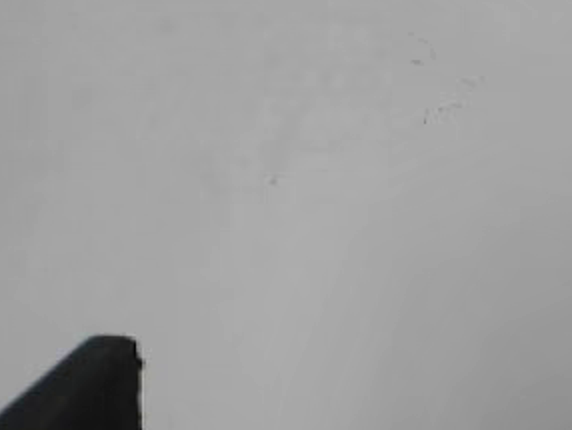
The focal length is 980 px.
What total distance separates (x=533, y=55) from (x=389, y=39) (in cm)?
7.0

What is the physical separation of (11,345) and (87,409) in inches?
11.94

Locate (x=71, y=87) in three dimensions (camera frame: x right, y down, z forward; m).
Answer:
(-0.099, -0.060, 0.471)

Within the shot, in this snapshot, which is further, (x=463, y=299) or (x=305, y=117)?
(x=305, y=117)

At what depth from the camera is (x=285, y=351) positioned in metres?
0.378

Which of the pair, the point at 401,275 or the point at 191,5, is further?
the point at 191,5

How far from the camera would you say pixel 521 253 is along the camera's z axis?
393 millimetres

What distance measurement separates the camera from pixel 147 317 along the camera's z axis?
1.290 feet

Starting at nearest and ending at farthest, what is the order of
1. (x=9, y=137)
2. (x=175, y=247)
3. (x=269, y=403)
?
(x=269, y=403)
(x=175, y=247)
(x=9, y=137)

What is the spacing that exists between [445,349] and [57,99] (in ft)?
0.713

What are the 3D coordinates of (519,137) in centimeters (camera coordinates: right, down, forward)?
(10.3, -3.5, 42.8)

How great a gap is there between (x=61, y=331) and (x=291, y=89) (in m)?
0.150

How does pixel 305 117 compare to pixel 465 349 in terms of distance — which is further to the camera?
pixel 305 117

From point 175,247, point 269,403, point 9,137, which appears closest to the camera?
point 269,403

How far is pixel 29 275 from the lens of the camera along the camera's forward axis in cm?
41.1

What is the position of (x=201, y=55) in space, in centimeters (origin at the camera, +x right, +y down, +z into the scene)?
(-4.0, -7.7, 47.6)

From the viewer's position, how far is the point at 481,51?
461 millimetres

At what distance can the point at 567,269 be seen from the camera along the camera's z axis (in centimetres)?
38.6

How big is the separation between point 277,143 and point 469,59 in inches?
4.00

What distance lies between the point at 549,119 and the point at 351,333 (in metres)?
0.139

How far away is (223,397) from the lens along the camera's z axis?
1.212ft

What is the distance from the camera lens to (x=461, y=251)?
0.396 metres

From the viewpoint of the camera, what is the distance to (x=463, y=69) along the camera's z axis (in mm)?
455
